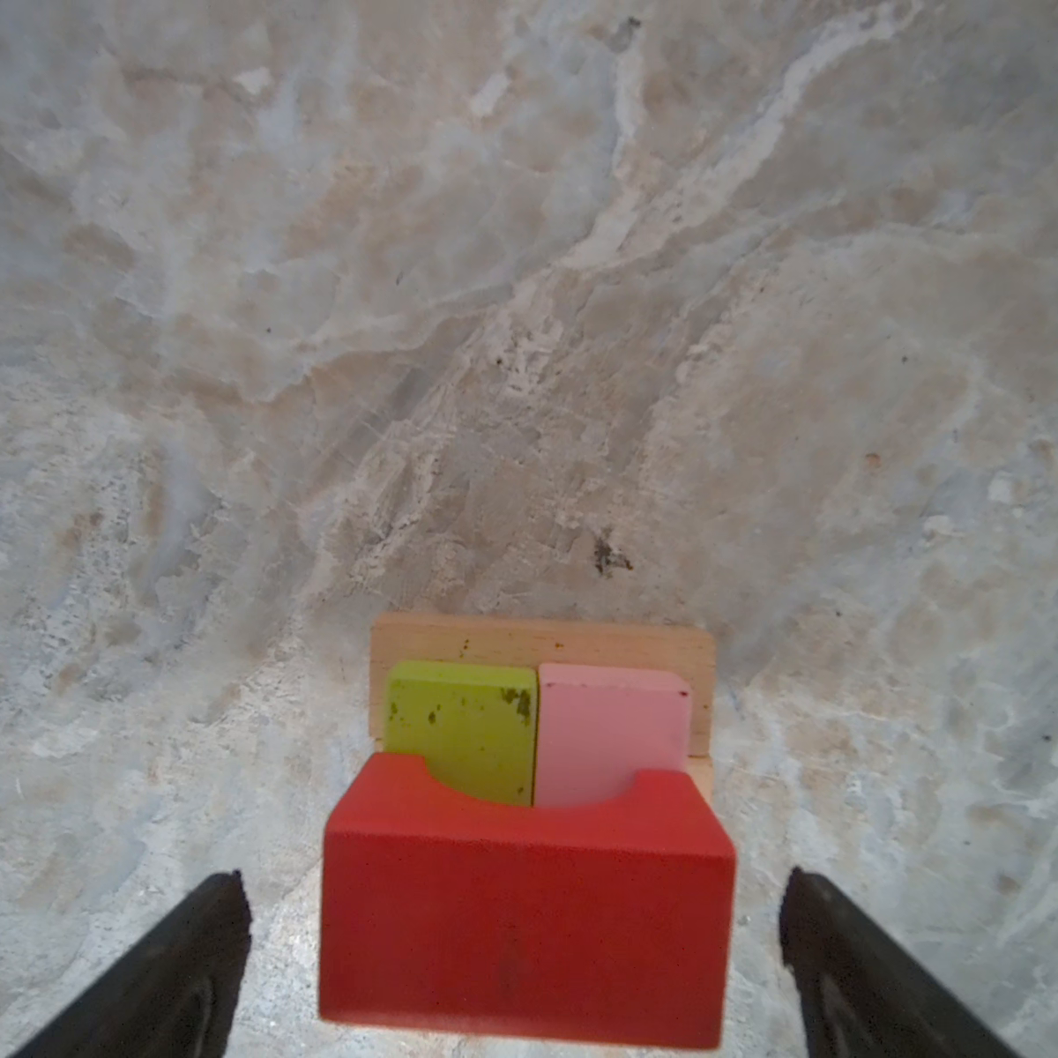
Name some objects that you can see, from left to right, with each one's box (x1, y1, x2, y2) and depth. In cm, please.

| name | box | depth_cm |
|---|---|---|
| red arch block | [319, 754, 735, 1048] | 8.6 |
| green block | [384, 661, 539, 807] | 11.5 |
| pink block | [534, 664, 692, 808] | 11.4 |

